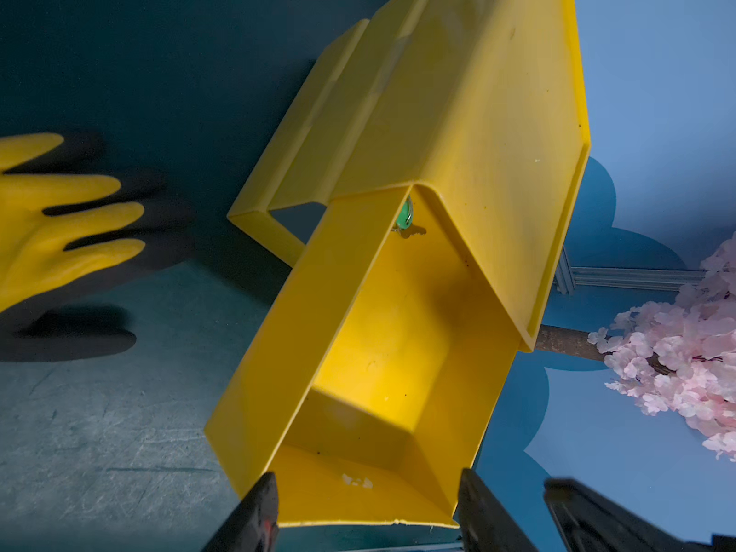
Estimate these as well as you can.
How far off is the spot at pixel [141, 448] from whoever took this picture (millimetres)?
248 millimetres
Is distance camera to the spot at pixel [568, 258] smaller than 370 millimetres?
No
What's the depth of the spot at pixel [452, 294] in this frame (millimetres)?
273 millimetres
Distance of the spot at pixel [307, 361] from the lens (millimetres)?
119 millimetres
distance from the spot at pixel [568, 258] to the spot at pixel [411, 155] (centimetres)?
89.3 centimetres
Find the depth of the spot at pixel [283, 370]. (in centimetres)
12.5 centimetres
